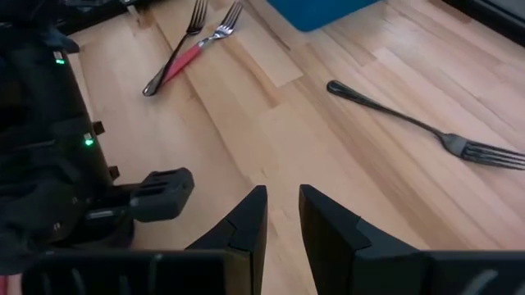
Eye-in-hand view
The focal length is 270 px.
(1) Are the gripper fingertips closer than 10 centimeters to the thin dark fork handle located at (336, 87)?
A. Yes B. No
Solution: B
